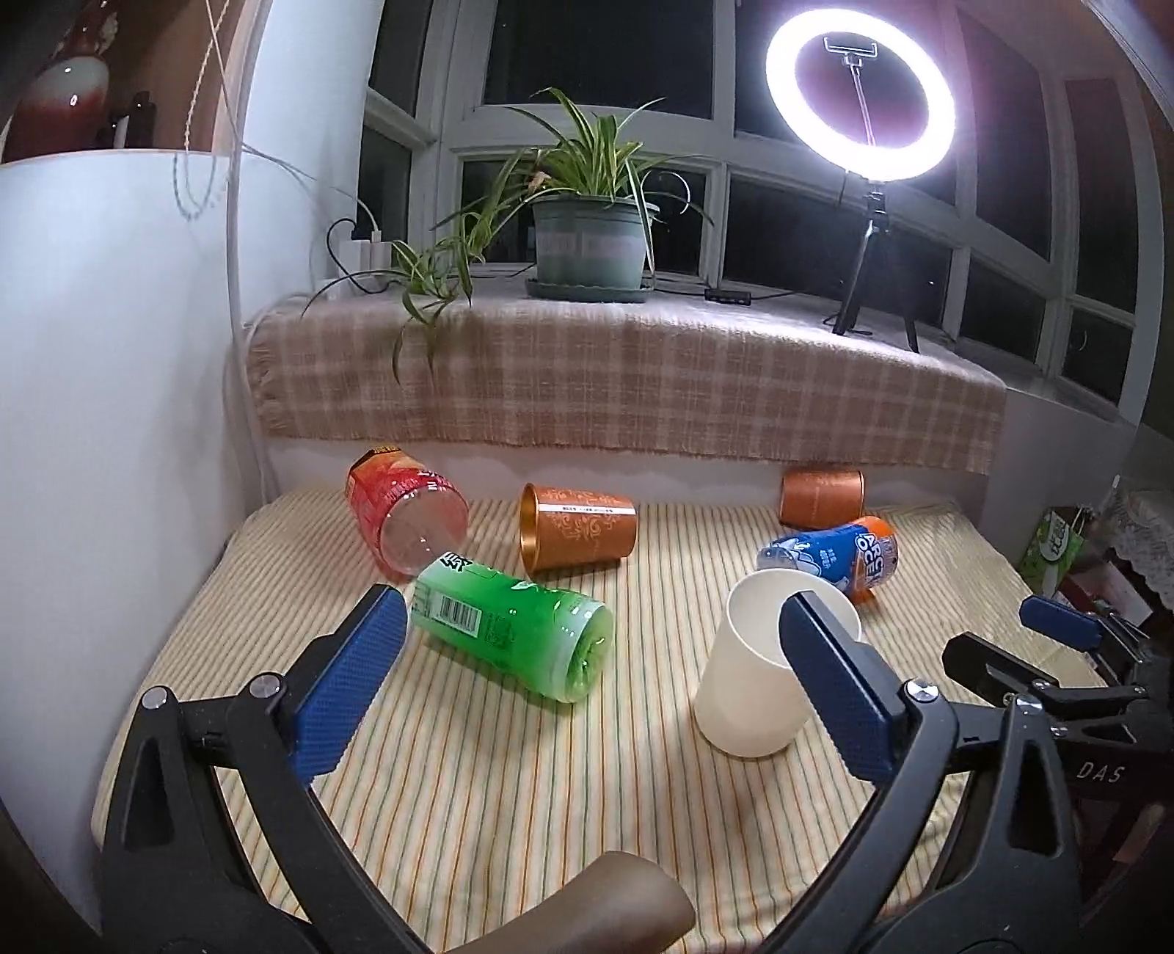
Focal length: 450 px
Q: Considering only the green bottle @ x=548, y=637 and the orange cup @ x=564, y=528, is the green bottle @ x=548, y=637 in the background or the foreground?
A: the foreground
Q: Compared with the green bottle @ x=548, y=637, does the orange cup need the focus ring turned more toward infinity?
A: yes
